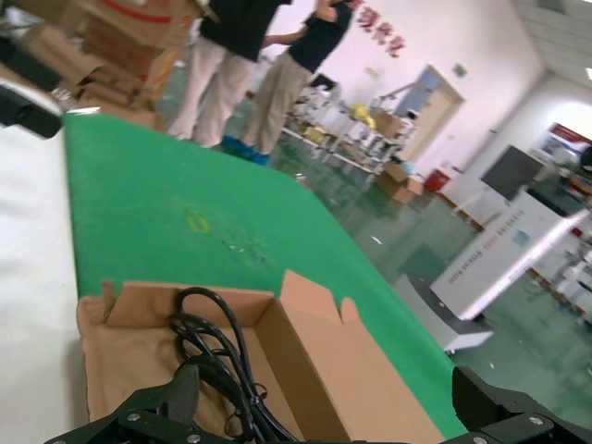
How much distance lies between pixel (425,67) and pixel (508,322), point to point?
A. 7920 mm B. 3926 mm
B. 3926 mm
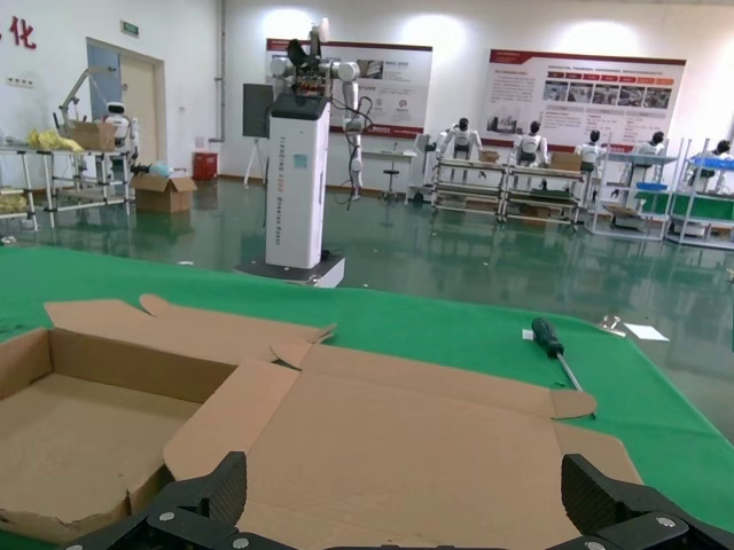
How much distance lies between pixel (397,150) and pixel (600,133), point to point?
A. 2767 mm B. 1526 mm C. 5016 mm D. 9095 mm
A. 2767 mm
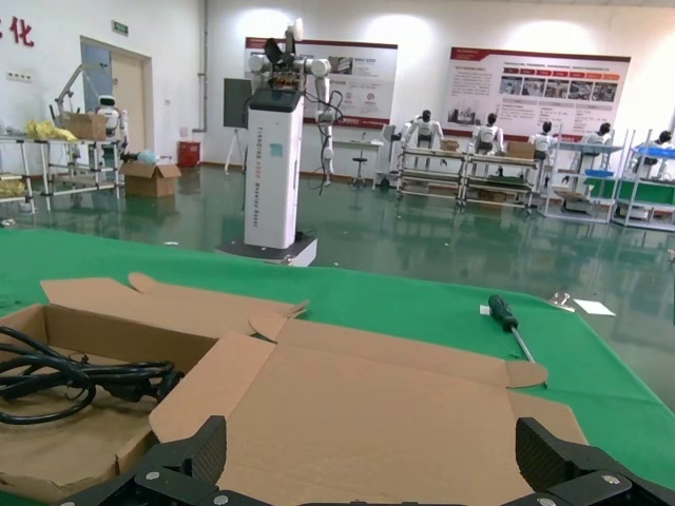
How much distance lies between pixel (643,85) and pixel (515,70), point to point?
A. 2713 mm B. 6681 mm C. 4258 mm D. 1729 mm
D. 1729 mm
